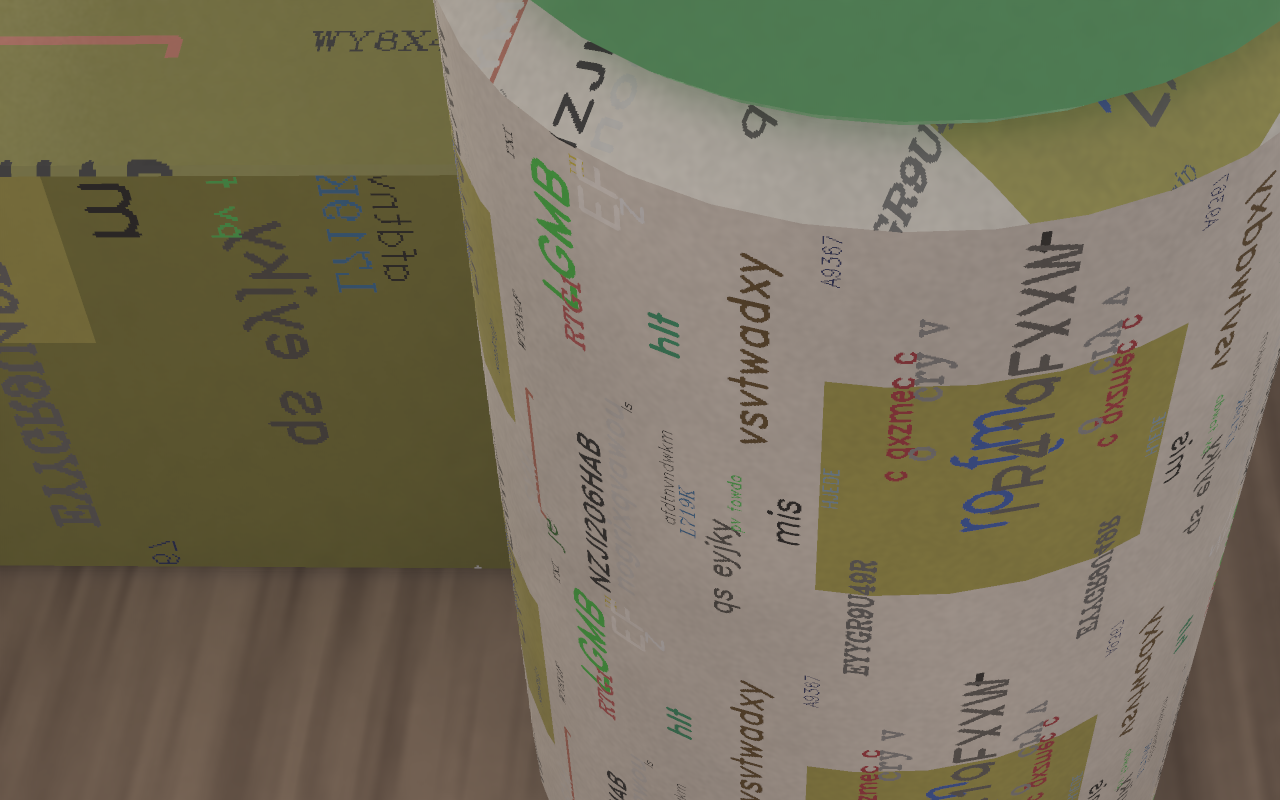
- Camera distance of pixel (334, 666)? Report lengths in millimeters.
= 257
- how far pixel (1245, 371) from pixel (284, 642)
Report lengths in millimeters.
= 137
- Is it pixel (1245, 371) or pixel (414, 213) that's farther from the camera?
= pixel (414, 213)
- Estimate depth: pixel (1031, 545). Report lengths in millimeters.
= 163
